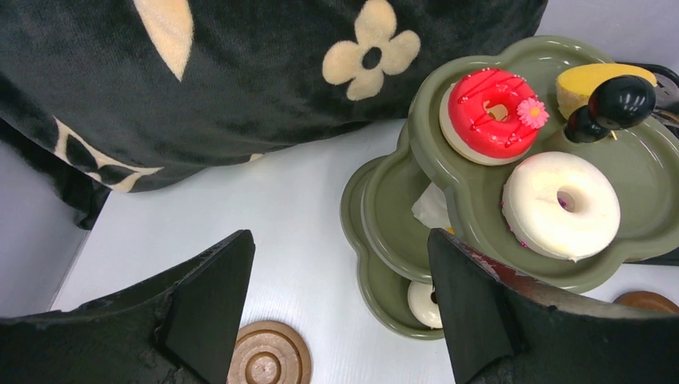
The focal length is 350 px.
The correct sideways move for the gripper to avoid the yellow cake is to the left.
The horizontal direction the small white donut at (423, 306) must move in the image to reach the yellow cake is right.
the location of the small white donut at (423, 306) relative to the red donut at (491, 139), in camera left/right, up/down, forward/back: 0 inches to the left, 7 inches down and 7 inches forward
